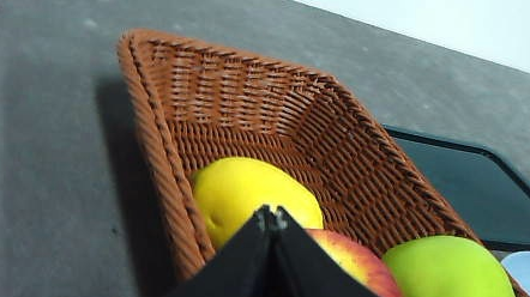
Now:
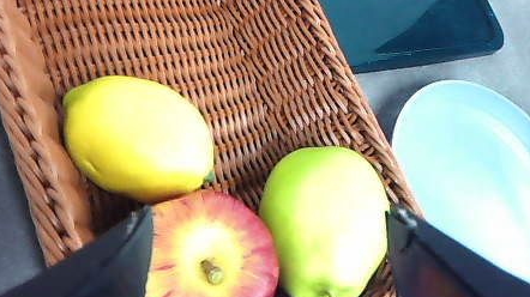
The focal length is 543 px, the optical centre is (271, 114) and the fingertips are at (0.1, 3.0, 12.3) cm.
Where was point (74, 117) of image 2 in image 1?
[204, 180]
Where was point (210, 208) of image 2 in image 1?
[332, 238]
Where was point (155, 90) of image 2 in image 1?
[275, 171]
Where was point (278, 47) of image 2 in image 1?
[368, 188]
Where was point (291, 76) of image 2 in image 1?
[384, 209]
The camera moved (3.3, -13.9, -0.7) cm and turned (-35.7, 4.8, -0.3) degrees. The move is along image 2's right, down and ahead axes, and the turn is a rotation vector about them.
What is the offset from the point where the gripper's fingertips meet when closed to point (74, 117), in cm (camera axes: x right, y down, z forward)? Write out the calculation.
Match in image 1: (204, 180)
Lens distortion: small
With the camera's turn undone = (204, 180) rotated by (35.7, -4.8, 0.3) degrees = (144, -187)
Parallax in y = -187 - 117 = -304 px
Pixels from centre = -187 - 114 = -301 px
Depth = (focal length · move down - pixels from centre · move ahead) / parallax = (543 · (-13.9) - (-301) · (-0.7)) / (-304) = (-7547.7 - 210.7) / (-304) = -7758.4 / (-304) = 25.5 cm
Right of the camera = (x - centre x) · depth / focal length = (74 - 271) · 25.5 / 543 = -9.3 cm
Down from the camera = (y - centre y) · depth / focal length = (117 - 114) · 25.5 / 543 = 0.1 cm
From the fingertips = (right, down, depth) - fingertips = (-9.3, 0.1, 25.5) - (0.1, 3.0, 12.3) = (-9.4, -2.9, 13.2) cm
Between the fingers? no
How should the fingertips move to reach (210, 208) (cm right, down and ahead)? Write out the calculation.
Match in image 1: (332, 238)
Lens distortion: small
With the camera's turn undone = (332, 238) rotated by (35.7, -4.8, 0.3) degrees = (287, -114)
Parallax in y = -114 - 208 = -322 px
Pixels from centre = -114 - 114 = -228 px
Depth = (focal length · move down - pixels from centre · move ahead) / parallax = (543 · (-13.9) - (-228) · (-0.7)) / (-322) = (-7547.7 - 159.6) / (-322) = -7707.3 / (-322) = 23.9 cm
Right of the camera = (x - centre x) · depth / focal length = (210 - 271) · 23.9 / 543 = -2.7 cm
Down from the camera = (y - centre y) · depth / focal length = (208 - 114) · 23.9 / 543 = 4.1 cm
From the fingertips = (right, down, depth) - fingertips = (-2.7, 4.1, 23.9) - (0.1, 3.0, 12.3) = (-2.8, 1.1, 11.6) cm
Between the fingers? no
